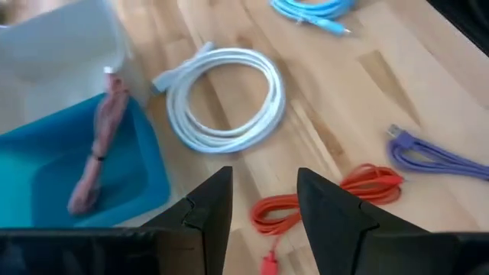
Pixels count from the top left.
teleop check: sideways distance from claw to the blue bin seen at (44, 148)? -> 25.1 centimetres left
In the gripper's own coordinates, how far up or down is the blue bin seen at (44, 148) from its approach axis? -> 5.4 centimetres down
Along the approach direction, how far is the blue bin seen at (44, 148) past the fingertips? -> about 17.3 centimetres
